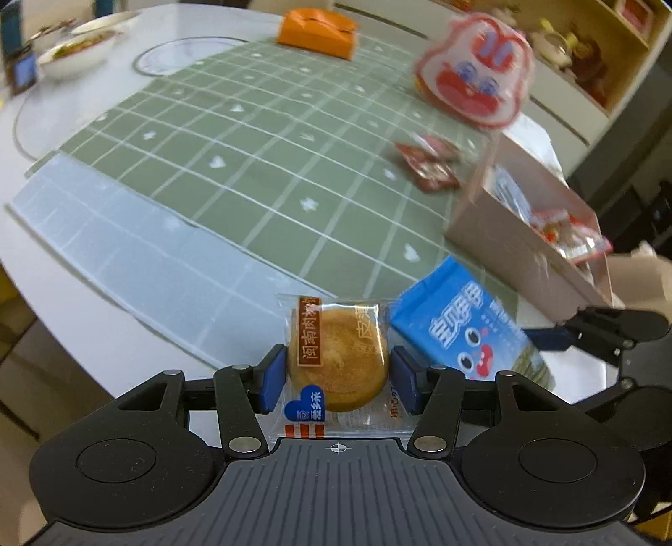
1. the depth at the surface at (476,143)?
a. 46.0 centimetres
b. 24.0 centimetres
a
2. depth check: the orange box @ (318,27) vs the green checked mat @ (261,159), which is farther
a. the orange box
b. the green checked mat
a
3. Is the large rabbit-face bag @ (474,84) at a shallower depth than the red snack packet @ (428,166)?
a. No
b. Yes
a
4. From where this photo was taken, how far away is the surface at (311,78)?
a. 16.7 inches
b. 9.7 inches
a
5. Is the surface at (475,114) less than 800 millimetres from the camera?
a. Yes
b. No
a
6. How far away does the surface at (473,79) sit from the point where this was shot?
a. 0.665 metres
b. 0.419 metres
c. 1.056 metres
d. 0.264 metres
b
